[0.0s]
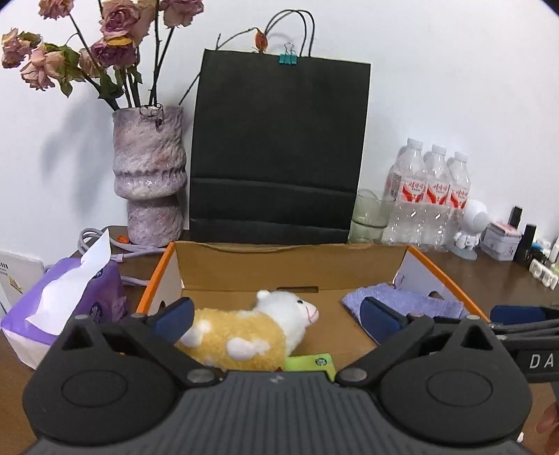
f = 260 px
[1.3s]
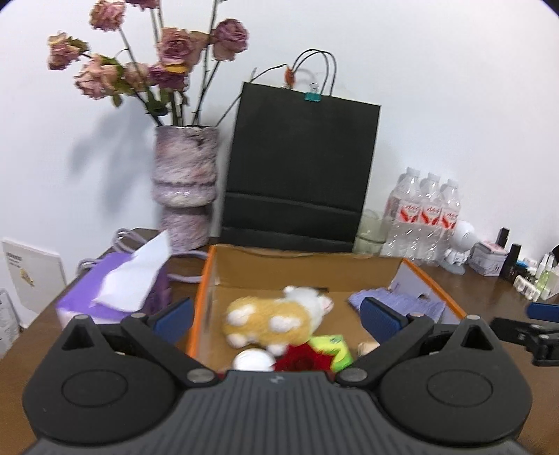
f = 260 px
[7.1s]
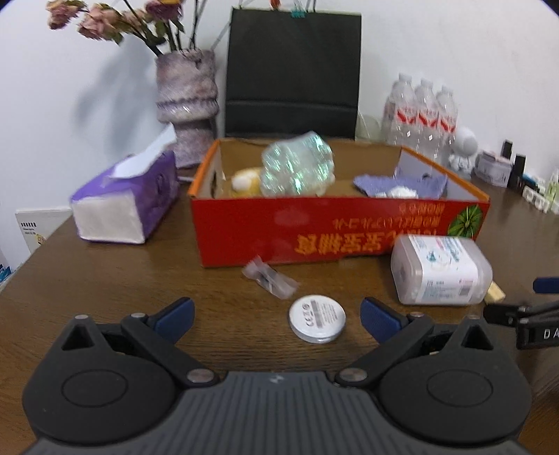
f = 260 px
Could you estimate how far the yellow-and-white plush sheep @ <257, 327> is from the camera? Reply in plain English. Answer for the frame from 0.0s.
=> 198 millimeters or so.
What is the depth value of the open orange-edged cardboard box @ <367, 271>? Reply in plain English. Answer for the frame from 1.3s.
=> Approximately 422 millimeters.
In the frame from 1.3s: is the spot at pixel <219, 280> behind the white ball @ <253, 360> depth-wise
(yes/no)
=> Yes
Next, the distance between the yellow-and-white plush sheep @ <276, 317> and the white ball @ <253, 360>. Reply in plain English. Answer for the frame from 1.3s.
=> About 51 millimeters apart.
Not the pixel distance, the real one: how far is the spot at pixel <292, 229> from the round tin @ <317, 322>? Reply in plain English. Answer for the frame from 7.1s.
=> Roughly 81 millimeters in a straight line.
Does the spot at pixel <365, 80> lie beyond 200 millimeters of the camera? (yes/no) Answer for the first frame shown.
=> Yes
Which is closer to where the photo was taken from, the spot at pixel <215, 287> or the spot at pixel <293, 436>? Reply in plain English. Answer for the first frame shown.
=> Going with the spot at pixel <293, 436>.
